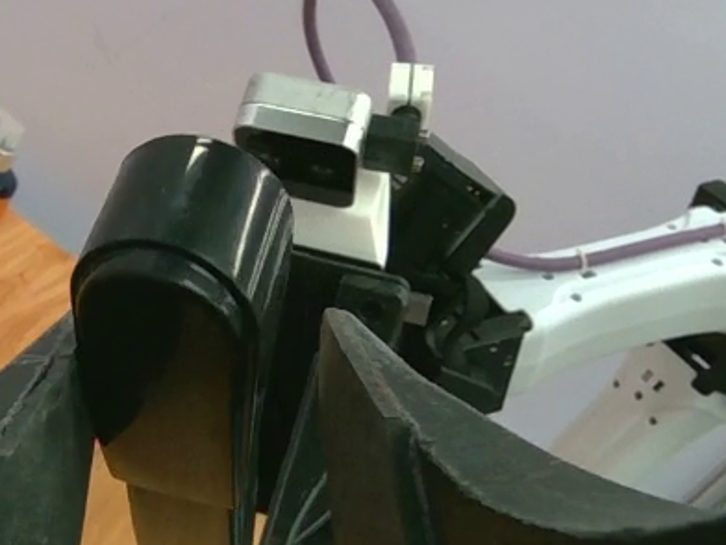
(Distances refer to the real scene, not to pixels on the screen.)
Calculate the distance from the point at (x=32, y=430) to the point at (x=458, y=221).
27.5 centimeters
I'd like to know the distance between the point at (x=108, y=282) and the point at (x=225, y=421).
3.3 centimeters
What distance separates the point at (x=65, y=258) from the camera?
85.1 centimeters
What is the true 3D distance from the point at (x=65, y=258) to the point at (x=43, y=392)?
80.7 centimeters
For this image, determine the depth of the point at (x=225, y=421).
12.6 centimeters
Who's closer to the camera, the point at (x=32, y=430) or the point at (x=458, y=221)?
the point at (x=32, y=430)
